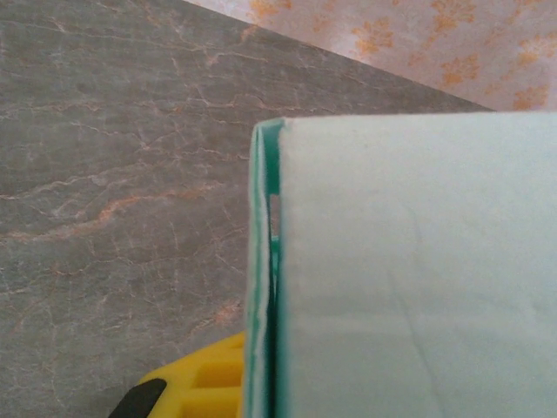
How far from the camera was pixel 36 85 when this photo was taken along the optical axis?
274mm

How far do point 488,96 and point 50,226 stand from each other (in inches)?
23.10

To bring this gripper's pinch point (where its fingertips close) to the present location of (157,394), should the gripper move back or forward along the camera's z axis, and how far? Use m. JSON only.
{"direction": "back", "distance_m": 0.032}

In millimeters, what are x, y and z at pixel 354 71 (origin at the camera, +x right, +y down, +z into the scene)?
(105, -180, 445)

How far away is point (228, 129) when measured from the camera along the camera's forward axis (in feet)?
1.068

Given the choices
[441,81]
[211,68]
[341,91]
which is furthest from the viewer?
[441,81]

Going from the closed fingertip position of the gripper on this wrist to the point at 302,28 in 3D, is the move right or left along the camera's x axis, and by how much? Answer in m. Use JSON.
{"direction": "right", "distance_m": 0.033}

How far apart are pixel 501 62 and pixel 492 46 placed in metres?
0.035

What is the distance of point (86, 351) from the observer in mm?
207

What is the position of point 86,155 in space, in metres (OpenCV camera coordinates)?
(-0.145, -0.042, 0.263)

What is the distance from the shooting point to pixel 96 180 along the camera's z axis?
257 millimetres

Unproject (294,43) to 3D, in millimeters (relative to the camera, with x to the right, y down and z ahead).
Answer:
(25, -209, 427)

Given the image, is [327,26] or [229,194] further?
[327,26]

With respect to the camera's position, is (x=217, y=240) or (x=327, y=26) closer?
(x=217, y=240)

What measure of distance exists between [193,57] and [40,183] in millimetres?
196

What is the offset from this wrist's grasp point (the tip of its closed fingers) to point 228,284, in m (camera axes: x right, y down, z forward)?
(-0.036, 0.021, 0.165)

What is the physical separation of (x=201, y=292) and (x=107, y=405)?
0.087m

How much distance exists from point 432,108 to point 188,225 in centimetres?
38.4

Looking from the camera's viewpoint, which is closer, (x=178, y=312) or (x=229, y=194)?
(x=178, y=312)

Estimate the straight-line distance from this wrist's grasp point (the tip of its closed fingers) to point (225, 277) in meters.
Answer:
0.171

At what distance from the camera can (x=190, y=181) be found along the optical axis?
0.286 m

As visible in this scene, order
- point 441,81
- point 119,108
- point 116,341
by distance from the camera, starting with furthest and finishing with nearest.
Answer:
point 441,81 > point 119,108 > point 116,341

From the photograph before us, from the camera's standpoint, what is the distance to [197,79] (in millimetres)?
340

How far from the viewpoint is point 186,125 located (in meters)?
0.310

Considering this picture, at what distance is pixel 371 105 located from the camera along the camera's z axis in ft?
1.392

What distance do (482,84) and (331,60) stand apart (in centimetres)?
23.9

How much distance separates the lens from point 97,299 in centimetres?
22.2
